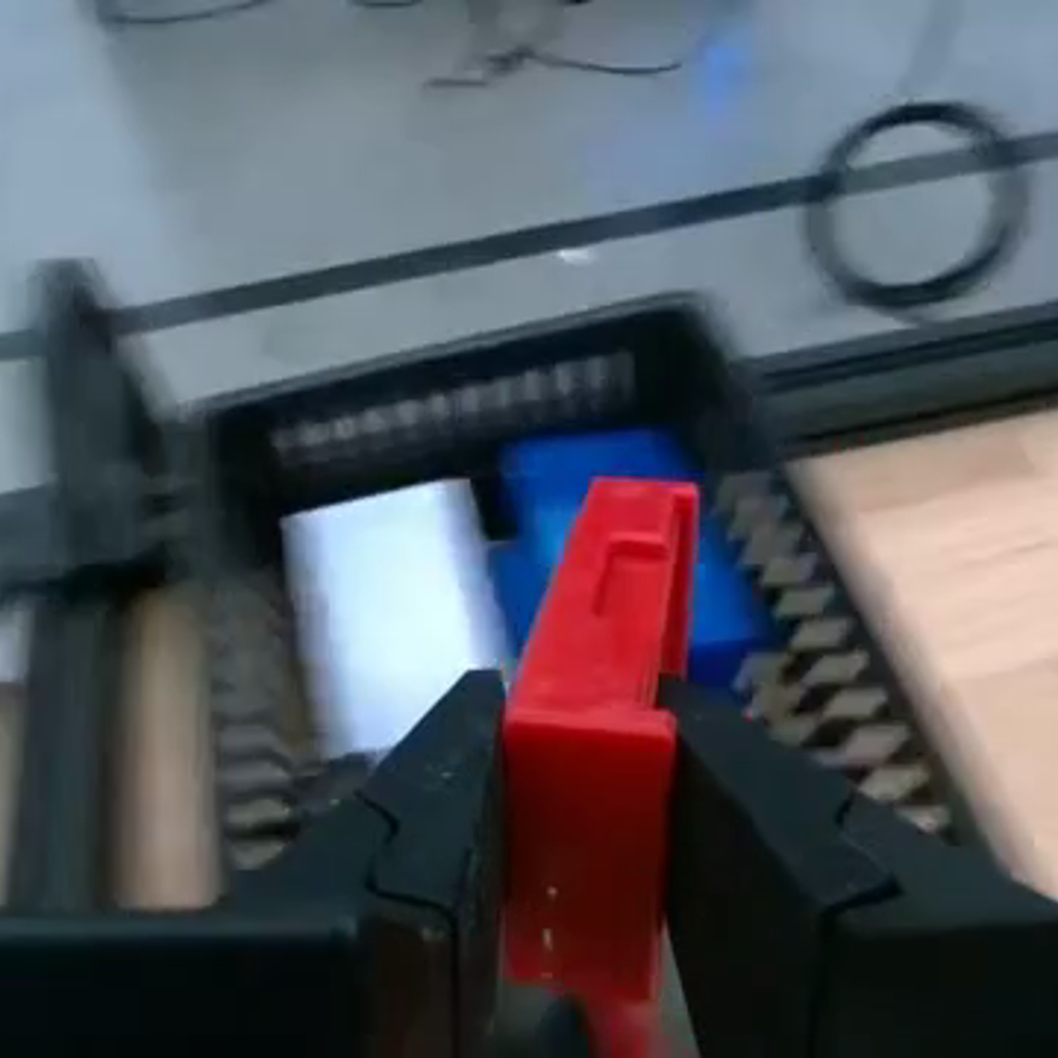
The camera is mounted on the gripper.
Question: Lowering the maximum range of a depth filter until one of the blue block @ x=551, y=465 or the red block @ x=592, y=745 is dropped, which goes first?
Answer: The blue block

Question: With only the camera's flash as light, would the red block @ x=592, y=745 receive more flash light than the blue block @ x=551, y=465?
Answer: Yes

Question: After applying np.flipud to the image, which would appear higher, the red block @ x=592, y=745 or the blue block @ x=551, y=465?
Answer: The red block

